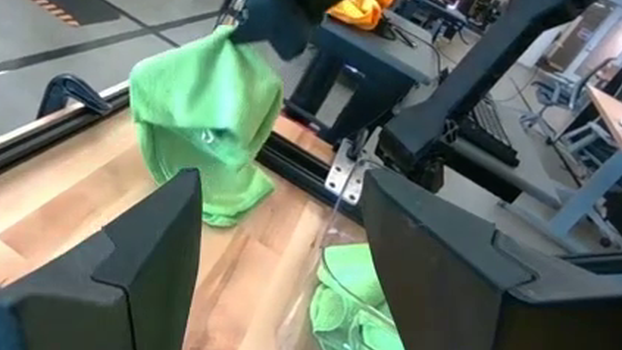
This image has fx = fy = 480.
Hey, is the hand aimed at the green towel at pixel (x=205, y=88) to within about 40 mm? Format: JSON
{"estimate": false}

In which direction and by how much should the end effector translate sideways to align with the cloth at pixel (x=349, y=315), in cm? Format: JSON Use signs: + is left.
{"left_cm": -7.6}

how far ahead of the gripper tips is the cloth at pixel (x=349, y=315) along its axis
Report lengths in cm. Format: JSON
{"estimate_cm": 20.7}

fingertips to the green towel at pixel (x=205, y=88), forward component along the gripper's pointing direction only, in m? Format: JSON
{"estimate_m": 0.353}

